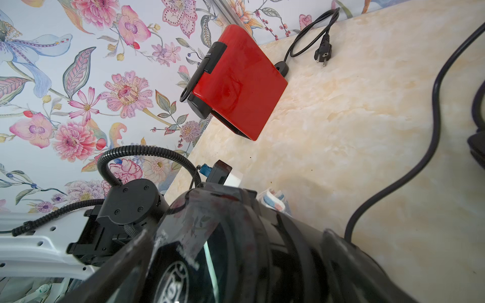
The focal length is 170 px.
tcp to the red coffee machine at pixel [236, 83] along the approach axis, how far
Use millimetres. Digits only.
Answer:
354
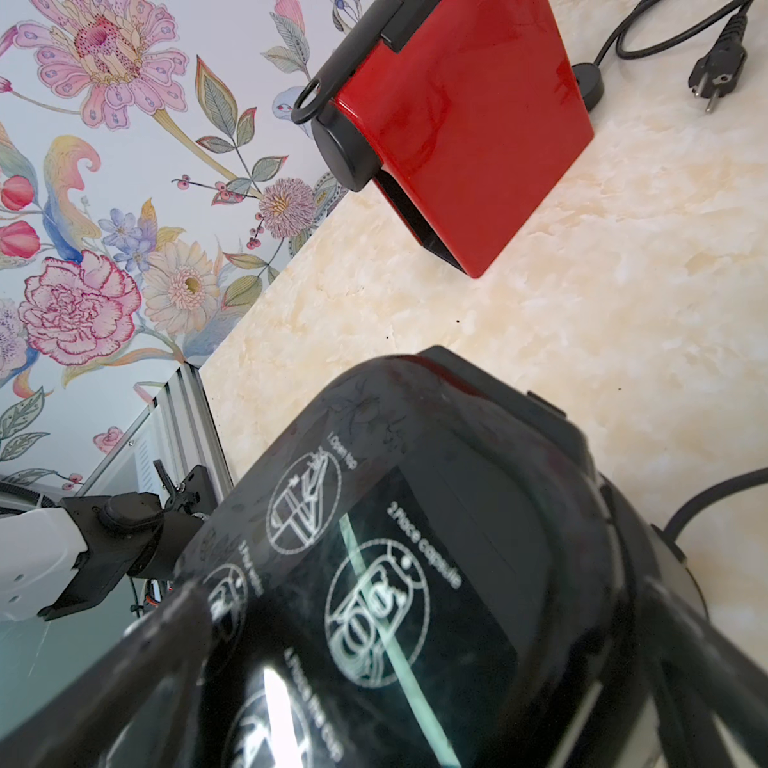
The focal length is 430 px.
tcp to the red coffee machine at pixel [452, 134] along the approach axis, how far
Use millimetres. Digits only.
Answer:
331
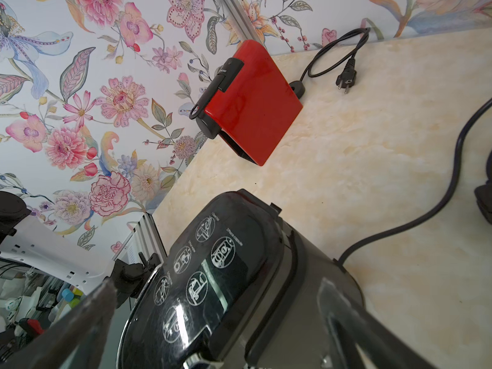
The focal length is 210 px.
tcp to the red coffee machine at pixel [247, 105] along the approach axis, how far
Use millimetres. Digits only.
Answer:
410
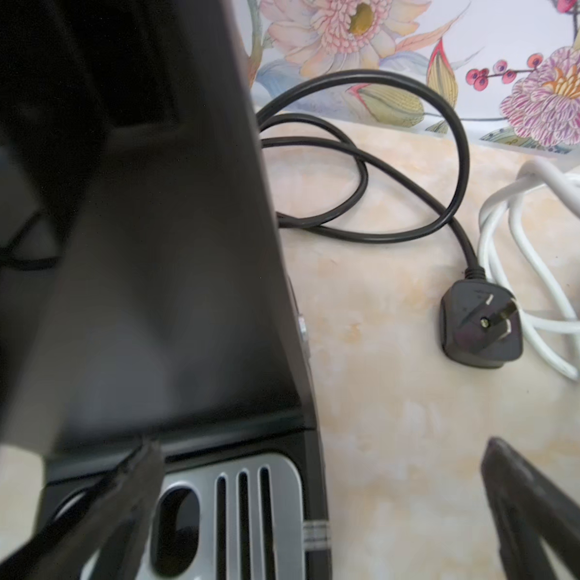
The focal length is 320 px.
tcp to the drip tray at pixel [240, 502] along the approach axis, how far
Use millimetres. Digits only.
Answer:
18
